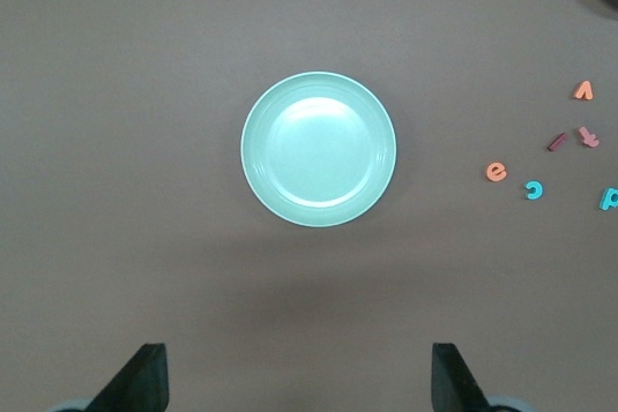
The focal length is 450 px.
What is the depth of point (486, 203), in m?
0.61
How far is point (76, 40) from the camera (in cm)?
56.8
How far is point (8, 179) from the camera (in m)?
0.59
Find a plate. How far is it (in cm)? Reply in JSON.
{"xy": [319, 149], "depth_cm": 58.9}
